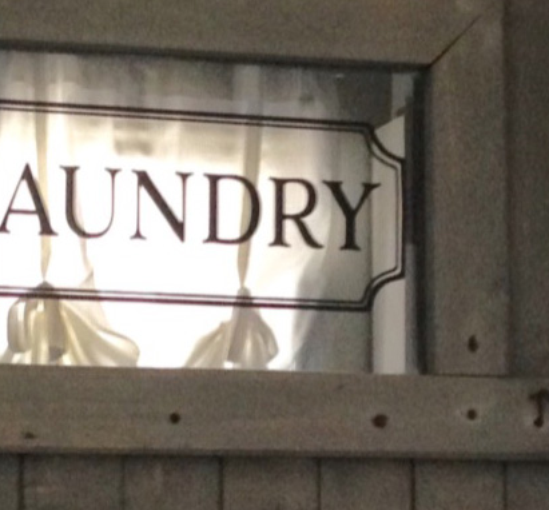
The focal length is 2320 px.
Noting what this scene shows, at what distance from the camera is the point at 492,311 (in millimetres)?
2242

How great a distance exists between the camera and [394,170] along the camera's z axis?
2.26 meters

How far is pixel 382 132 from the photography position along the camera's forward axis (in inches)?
89.1

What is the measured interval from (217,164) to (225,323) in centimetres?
15

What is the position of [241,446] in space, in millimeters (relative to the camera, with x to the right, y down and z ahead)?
(-31, 178, 2164)

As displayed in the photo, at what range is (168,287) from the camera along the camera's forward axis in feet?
7.19

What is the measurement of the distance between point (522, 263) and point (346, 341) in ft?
0.64

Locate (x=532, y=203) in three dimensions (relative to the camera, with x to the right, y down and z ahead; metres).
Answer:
(0.25, -0.05, 2.29)

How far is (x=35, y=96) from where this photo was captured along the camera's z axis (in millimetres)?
2174

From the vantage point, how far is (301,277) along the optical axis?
223 cm

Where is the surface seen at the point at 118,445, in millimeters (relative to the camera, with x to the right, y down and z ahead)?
(-143, 174, 2135)

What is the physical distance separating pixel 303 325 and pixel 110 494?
25 centimetres

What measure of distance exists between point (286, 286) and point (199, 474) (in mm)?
198

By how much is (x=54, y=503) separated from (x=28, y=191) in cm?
29

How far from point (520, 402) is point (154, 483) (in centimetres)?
36

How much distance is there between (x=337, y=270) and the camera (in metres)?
2.24

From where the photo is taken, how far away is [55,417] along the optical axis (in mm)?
2118

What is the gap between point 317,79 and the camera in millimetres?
2252
